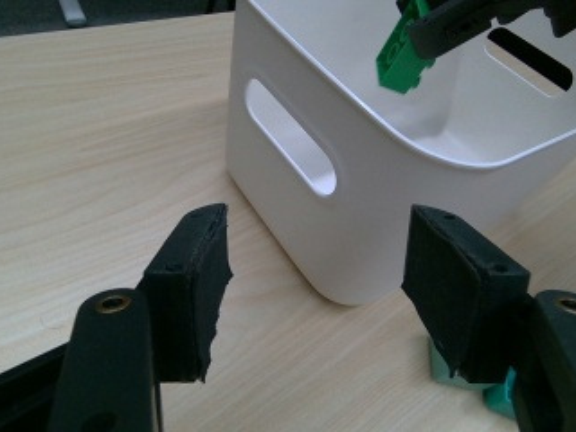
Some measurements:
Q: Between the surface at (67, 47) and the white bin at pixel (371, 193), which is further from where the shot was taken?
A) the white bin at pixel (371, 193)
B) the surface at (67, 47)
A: B)
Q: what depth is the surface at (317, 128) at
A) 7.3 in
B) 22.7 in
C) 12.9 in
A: A)
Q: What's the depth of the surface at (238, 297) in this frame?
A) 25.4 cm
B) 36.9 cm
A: A)
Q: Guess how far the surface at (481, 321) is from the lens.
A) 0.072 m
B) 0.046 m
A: A)
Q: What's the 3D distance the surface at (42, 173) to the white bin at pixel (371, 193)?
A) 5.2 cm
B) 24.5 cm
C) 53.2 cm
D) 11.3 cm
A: B)
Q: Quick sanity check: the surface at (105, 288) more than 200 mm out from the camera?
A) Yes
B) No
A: A)
